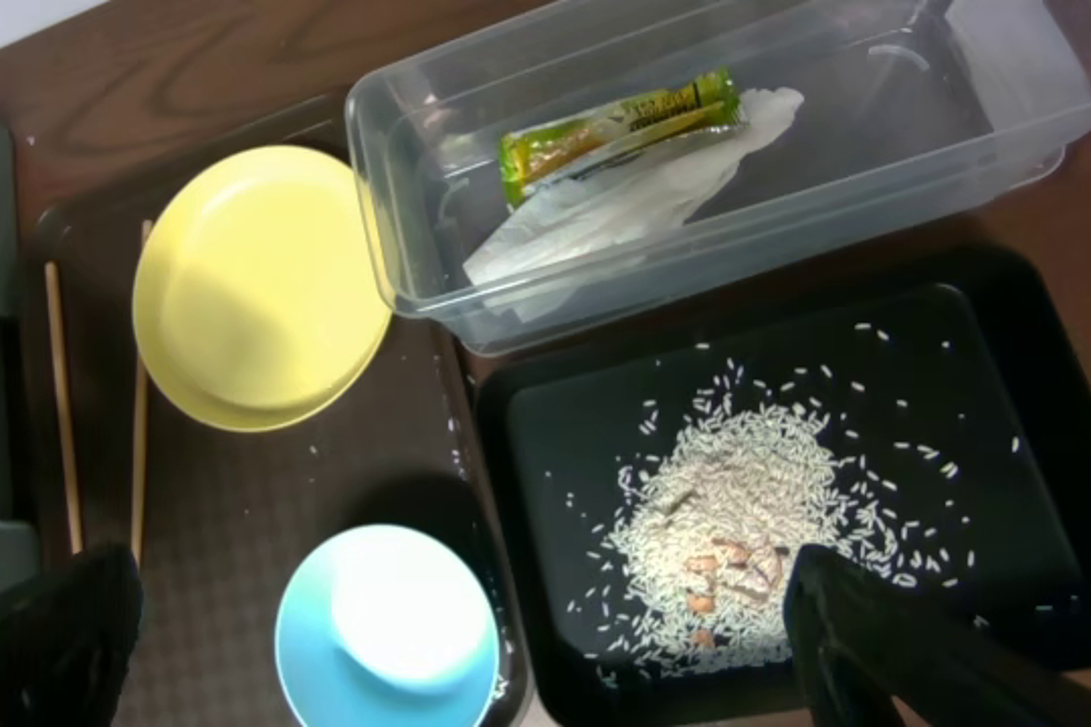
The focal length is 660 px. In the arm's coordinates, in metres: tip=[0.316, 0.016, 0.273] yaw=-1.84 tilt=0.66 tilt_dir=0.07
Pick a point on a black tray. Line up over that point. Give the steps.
Black tray: pixel (966, 299)
Spot straight below the gripper: (583, 518)
Error right in the image: about 0.196 m
Error up in the image: about 0.112 m
Image right, in the arm's axes = (cos(yaw), sin(yaw)) = (cos(-1.84), sin(-1.84)) = (-0.266, -0.964)
Image up, in the arm's axes = (-sin(yaw), cos(yaw)) = (0.964, -0.266)
Move = error right * image right + error up * image up = 0.196 * (-0.266, -0.964) + 0.112 * (0.964, -0.266) = (0.056, -0.219) m
New position = tip + move = (0.316, 0.016) + (0.056, -0.219) = (0.372, -0.203) m
Length of the move = sqrt(0.056^2 + (-0.219)^2) = 0.226 m
Lined up before the move (within 0.02 m)? 0.226 >= 0.02, so no
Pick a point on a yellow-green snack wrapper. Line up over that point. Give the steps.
Yellow-green snack wrapper: pixel (552, 150)
Spot straight below the gripper: (583, 518)
Error right in the image: about -0.010 m
Error up in the image: about 0.206 m
Image right, in the arm's axes = (cos(yaw), sin(yaw)) = (cos(-1.84), sin(-1.84)) = (-0.266, -0.964)
Image up, in the arm's axes = (-sin(yaw), cos(yaw)) = (0.964, -0.266)
Move = error right * image right + error up * image up = -0.010 * (-0.266, -0.964) + 0.206 * (0.964, -0.266) = (0.201, -0.045) m
New position = tip + move = (0.316, 0.016) + (0.201, -0.045) = (0.517, -0.029) m
Length of the move = sqrt(0.201^2 + (-0.045)^2) = 0.206 m
Lined up before the move (within 0.02 m)? 0.206 >= 0.02, so no
